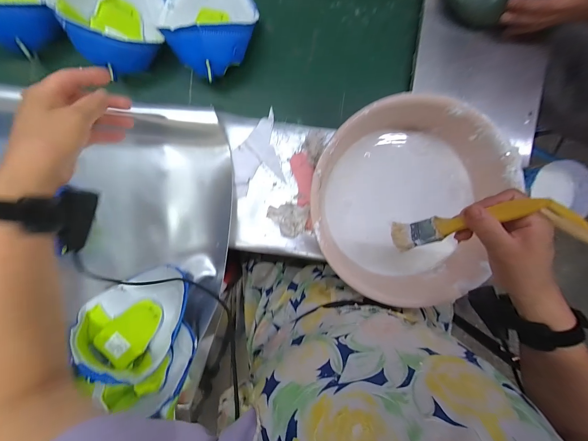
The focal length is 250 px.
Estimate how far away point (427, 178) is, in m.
0.365
